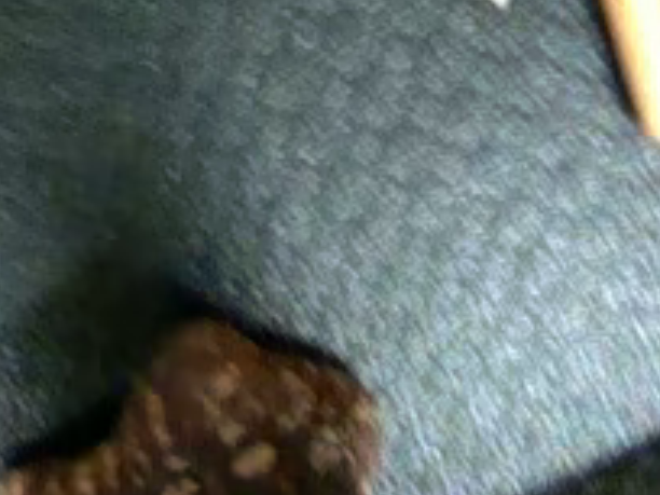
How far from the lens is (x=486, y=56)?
0.108m

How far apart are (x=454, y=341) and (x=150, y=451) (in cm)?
3.7

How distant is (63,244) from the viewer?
0.347ft

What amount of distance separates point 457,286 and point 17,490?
0.174 ft

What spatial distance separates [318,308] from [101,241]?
0.025m

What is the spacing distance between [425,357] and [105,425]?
0.121ft

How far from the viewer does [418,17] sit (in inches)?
4.12

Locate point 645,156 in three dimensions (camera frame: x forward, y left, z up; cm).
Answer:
(11.6, -3.2, 0.9)

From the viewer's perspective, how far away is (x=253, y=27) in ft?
0.333

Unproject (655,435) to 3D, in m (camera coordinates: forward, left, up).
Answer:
(0.133, -0.038, -0.023)

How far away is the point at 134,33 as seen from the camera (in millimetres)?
99

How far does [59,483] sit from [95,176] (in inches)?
1.31

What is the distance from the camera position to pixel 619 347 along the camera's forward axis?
12.6 centimetres

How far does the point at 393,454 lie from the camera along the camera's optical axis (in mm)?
126

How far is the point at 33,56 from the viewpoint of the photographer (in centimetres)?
9.8

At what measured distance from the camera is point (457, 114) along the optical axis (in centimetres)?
11.0

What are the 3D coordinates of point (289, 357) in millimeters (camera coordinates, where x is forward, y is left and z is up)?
(115, 5, -12)

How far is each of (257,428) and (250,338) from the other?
0.014m
